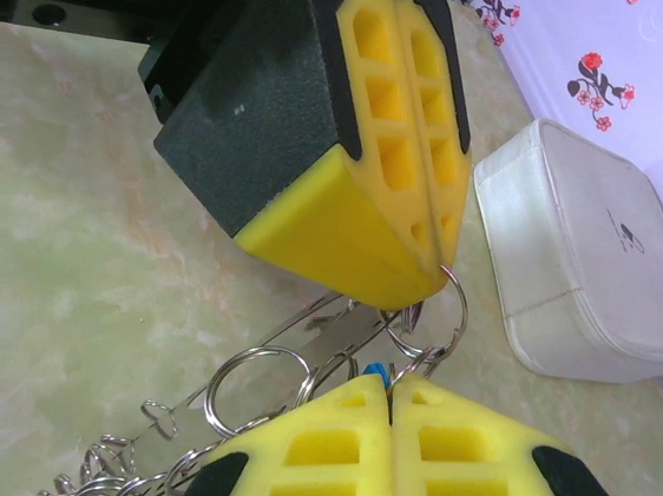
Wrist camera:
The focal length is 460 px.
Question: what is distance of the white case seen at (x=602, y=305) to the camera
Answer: The white case seen at (x=602, y=305) appears at a camera distance of 38.9 centimetres.

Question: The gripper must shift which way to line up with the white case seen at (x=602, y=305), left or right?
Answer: With respect to the fingers, the white case seen at (x=602, y=305) is located on the right.

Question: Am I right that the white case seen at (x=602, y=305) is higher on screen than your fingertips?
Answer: Yes.

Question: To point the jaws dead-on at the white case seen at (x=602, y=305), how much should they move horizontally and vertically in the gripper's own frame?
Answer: Aligning the claw with the white case seen at (x=602, y=305) in the end effector's frame takes 18.6 centimetres right and 15.8 centimetres down.

